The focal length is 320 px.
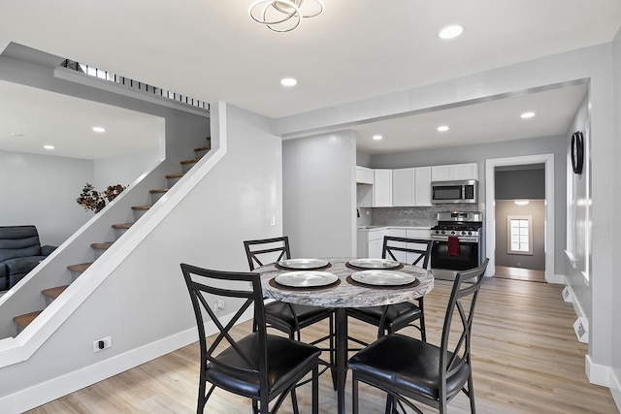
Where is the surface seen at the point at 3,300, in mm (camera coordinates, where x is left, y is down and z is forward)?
(2748, 834, 2873)

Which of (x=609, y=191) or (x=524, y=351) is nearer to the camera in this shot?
(x=609, y=191)

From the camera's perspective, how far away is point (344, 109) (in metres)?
3.43

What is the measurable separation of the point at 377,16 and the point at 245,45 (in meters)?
0.89

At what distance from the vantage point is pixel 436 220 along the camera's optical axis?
6230mm

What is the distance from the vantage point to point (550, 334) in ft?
10.3

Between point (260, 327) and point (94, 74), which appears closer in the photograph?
point (260, 327)

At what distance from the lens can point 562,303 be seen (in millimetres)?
4070

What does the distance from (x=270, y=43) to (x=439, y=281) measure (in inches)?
187

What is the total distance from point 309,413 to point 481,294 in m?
3.63

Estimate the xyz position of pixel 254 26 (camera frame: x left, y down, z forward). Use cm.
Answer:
(34, -109, 194)

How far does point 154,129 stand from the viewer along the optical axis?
456 cm

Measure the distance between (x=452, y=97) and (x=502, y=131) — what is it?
252cm

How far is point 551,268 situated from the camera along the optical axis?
16.8 feet

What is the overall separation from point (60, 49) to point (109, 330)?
2.04 m

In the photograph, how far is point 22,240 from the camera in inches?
214

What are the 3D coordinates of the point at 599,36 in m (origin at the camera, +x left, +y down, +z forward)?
(-1.89, -1.12, 2.10)

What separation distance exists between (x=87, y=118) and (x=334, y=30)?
3.43 meters

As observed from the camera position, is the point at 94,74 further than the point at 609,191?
Yes

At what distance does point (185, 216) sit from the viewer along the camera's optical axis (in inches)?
120

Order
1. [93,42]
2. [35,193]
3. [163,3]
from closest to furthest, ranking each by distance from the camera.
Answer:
[163,3]
[93,42]
[35,193]

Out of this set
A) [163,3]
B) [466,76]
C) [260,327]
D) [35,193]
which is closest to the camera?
[260,327]

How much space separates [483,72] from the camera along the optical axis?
2625 millimetres
